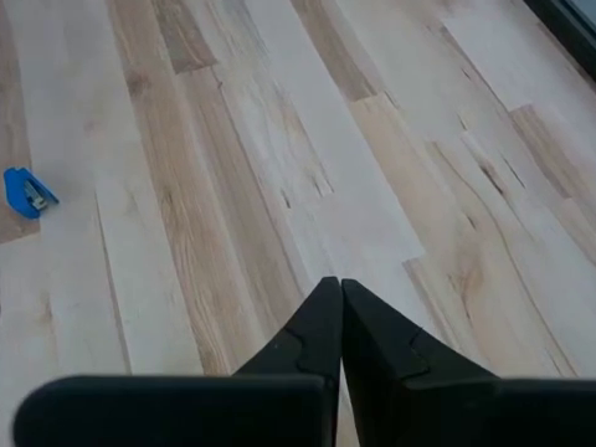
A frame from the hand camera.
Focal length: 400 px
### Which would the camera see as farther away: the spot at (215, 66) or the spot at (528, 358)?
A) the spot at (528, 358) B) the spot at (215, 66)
B

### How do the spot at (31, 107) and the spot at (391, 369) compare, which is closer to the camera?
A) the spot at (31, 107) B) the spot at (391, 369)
B

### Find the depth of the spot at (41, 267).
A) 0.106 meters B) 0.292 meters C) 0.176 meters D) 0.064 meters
B

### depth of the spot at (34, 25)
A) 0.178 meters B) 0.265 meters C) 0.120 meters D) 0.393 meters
D

